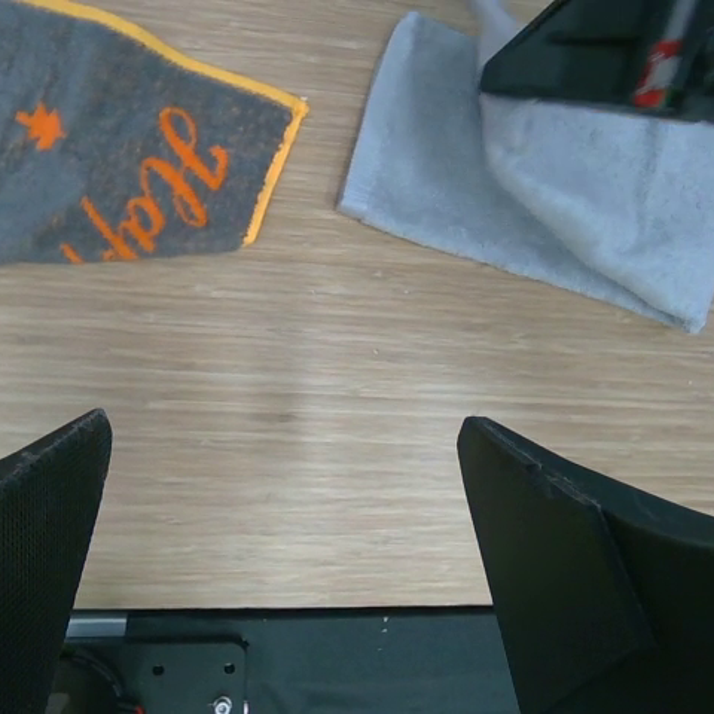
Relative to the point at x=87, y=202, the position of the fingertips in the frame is lower.
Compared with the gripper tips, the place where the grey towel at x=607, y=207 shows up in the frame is higher.
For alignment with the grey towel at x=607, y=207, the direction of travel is right.
